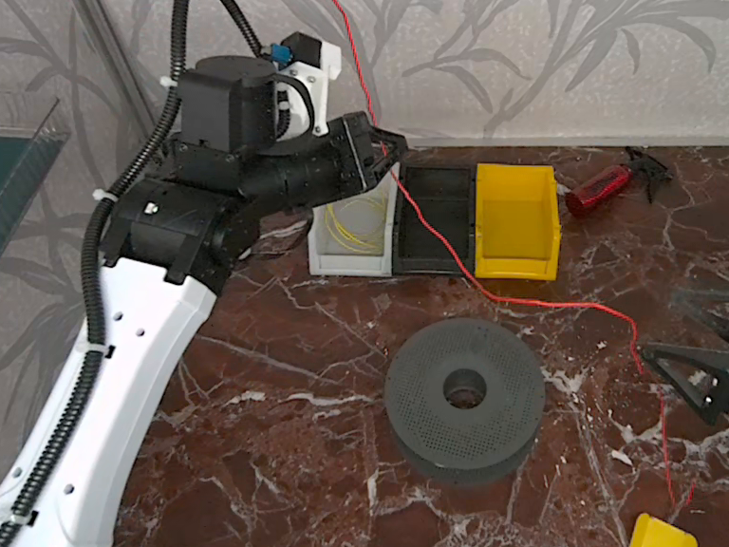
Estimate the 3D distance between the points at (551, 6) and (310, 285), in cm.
56.5
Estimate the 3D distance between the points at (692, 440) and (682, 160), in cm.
50.7
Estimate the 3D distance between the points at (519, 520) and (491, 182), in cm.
48.3
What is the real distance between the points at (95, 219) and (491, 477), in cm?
58.2
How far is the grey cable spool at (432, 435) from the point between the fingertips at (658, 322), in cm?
35.0
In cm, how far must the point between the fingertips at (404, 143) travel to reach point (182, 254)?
27.5
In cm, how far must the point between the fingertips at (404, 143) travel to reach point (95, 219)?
28.9
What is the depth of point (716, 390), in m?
0.553
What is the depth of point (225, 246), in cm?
47.6
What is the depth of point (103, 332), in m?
0.432
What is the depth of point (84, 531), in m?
0.398
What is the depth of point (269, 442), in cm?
90.0
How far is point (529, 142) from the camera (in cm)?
125.5
